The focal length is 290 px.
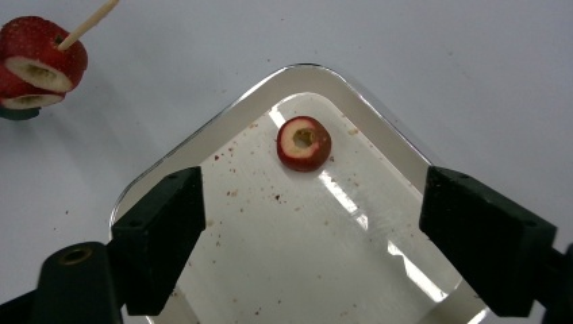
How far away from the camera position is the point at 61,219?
17.6 centimetres

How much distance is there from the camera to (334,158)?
0.531ft

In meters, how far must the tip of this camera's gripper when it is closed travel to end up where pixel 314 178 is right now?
0.048

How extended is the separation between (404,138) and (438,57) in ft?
0.221

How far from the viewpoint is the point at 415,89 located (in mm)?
170

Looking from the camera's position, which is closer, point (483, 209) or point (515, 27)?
point (483, 209)

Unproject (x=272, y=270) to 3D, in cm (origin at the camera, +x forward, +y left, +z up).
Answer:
(15.0, 0.7, -5.5)

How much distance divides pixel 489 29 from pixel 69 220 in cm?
27.7

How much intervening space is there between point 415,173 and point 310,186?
0.178 ft

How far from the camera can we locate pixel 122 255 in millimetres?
64

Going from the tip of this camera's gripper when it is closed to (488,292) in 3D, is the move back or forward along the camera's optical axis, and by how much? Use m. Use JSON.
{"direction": "back", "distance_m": 0.041}

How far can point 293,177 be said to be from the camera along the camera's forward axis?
162mm

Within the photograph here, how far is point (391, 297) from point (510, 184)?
3.33 inches

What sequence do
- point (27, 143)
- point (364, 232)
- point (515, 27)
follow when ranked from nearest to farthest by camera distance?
point (364, 232), point (515, 27), point (27, 143)

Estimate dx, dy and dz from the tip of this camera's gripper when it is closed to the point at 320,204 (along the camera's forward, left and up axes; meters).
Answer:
(0.044, -0.010, -0.014)

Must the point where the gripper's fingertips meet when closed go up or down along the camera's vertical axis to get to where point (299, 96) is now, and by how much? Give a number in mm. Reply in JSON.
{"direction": "up", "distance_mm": 48}

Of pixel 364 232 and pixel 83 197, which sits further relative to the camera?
pixel 83 197

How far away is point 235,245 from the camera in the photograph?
15.6 cm

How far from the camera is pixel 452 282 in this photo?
0.454 ft

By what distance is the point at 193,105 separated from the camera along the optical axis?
0.186 meters

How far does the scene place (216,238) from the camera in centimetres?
15.8

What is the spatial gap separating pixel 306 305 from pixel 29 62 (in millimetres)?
162

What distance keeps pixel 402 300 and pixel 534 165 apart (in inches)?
3.87

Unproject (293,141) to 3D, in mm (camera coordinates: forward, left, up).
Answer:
(149, -4, 11)

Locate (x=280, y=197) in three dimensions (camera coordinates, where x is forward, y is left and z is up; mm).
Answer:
(160, 3, -19)

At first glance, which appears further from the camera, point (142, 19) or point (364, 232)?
point (142, 19)

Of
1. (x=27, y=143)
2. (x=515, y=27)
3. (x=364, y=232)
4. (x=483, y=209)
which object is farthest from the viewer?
(x=27, y=143)
